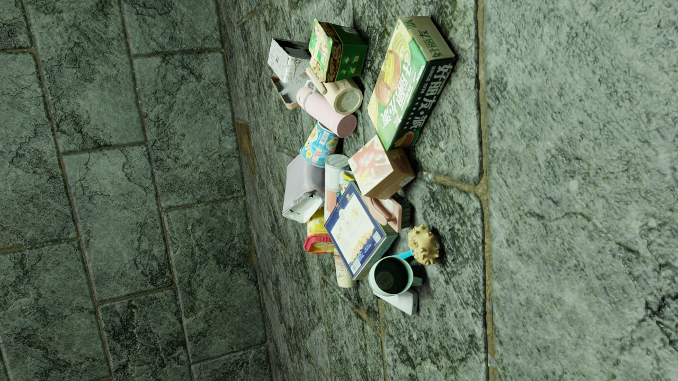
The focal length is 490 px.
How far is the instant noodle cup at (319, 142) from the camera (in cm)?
135.3
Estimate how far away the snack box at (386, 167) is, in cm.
101.2
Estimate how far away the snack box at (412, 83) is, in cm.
90.2
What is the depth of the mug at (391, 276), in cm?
105.6
